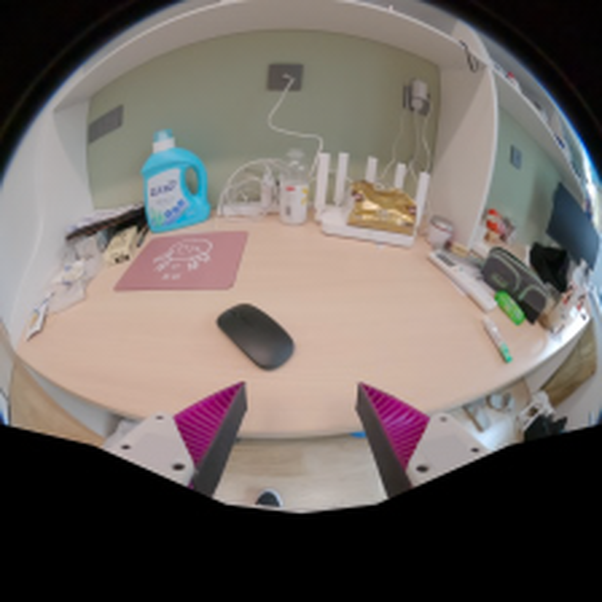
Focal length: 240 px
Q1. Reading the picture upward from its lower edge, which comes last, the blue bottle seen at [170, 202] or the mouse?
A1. the blue bottle

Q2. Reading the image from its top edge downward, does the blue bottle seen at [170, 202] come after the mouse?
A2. no

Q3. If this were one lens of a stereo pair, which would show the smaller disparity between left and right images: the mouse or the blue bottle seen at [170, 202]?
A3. the blue bottle

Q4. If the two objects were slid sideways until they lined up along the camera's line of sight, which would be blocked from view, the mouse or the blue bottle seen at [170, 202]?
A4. the blue bottle

